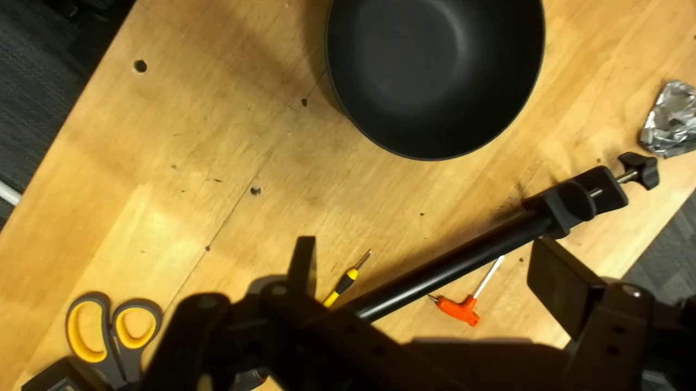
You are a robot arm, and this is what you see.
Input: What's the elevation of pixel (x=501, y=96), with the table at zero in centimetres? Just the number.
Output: 4.7
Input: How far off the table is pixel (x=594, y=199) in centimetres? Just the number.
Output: 3.9
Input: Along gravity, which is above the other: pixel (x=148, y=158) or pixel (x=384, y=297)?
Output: pixel (x=384, y=297)
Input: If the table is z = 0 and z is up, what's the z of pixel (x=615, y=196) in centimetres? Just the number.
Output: 5.3
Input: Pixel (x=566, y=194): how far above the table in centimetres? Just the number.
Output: 3.7
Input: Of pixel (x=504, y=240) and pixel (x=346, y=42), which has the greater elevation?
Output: pixel (x=504, y=240)
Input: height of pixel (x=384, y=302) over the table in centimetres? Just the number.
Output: 4.5
